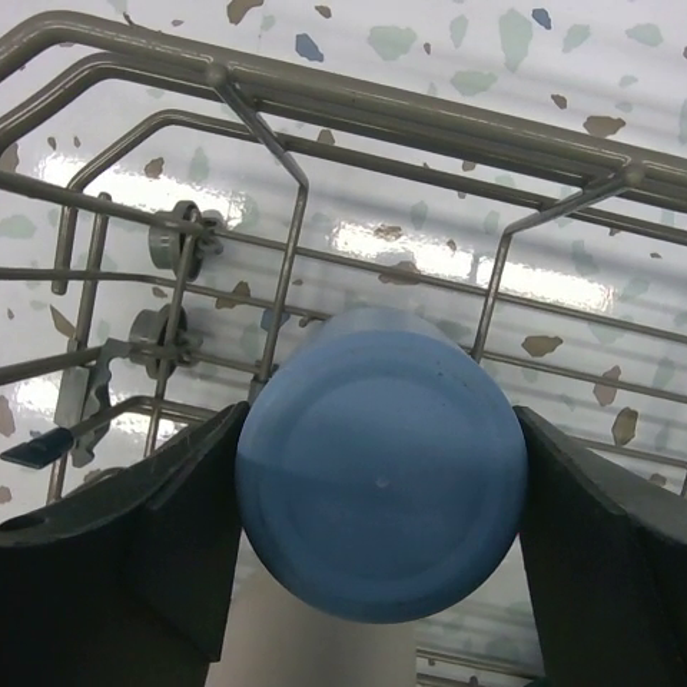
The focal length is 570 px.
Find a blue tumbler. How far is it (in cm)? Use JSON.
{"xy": [382, 461], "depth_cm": 11.2}
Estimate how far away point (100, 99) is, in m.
0.263
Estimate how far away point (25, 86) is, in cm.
26.2
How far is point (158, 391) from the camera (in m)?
0.249
